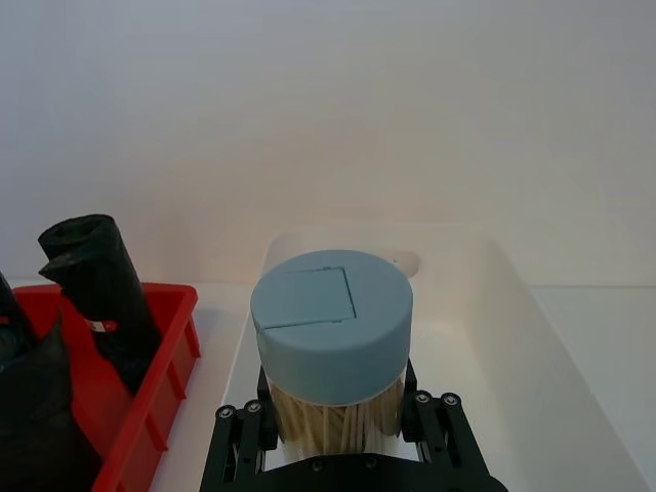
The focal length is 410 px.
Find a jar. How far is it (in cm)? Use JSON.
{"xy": [331, 312], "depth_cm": 10.5}
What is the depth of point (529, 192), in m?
0.40
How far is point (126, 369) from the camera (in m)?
0.32
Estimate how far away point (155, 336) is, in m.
0.33
